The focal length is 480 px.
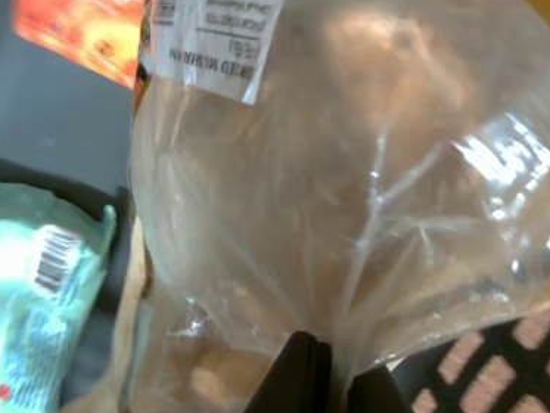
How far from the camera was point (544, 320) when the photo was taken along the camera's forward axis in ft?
0.548

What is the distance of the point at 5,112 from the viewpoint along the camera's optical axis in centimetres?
20.6

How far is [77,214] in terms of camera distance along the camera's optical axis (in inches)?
8.17

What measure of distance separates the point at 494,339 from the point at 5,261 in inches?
7.78

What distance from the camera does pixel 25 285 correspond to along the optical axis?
0.204 m

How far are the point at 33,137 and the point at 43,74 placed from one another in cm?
2.7

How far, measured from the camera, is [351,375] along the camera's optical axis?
0.252ft

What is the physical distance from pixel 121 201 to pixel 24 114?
0.169 ft

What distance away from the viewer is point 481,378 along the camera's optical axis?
0.184 meters

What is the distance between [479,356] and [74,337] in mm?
168

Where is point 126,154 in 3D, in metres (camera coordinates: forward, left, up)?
(0.211, 0.062, 0.022)

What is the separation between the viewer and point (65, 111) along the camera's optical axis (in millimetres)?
206

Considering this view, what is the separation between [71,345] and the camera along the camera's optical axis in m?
0.212

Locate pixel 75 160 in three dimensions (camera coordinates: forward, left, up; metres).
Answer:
(0.212, 0.083, 0.020)

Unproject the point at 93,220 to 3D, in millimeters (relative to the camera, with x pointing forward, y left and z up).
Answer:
(213, 76, -6)

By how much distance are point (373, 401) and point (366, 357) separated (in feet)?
0.047

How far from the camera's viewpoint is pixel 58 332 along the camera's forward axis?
8.14 inches

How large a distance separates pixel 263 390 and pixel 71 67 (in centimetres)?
17.3
